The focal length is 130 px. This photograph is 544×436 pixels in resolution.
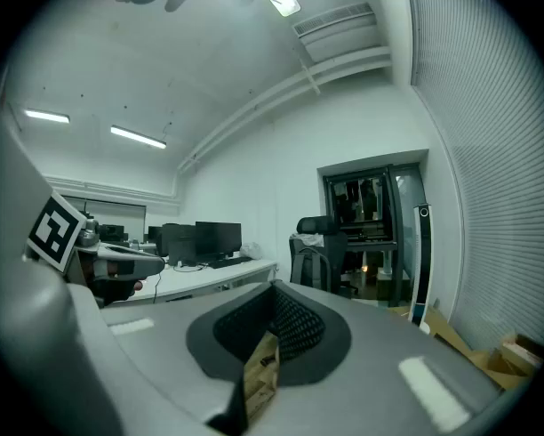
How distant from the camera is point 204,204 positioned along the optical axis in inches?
106.90

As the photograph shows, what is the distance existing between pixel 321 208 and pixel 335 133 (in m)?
0.834

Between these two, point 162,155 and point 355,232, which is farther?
point 162,155

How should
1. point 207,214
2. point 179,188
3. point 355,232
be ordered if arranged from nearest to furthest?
point 355,232, point 207,214, point 179,188

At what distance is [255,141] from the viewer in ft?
6.410

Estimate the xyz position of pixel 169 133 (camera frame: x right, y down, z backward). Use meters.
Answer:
(-2.239, -1.816, -2.221)

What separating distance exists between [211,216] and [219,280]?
6.074 ft

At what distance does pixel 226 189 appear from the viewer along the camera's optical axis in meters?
2.285

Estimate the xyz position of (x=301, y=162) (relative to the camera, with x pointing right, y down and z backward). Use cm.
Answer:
(33.9, -63.6, -144.9)

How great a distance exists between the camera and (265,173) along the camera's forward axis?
69.76 inches

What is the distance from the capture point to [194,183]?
10.534 ft

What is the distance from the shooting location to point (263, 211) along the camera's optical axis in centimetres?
174.2

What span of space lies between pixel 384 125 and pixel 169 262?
2.473 m

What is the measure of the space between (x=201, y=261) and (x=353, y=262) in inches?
81.78

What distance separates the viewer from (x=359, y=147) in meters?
1.077

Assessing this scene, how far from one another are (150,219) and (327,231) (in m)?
4.060

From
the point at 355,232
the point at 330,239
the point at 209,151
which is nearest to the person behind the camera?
the point at 330,239

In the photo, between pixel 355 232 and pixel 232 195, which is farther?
pixel 232 195

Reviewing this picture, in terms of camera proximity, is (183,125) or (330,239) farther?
(183,125)

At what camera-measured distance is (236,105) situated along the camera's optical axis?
1.830m

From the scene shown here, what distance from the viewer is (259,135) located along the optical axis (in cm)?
192.2

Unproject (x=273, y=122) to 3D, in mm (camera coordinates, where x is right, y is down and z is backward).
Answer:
(15, -1440, -1773)

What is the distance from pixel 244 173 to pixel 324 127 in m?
1.299
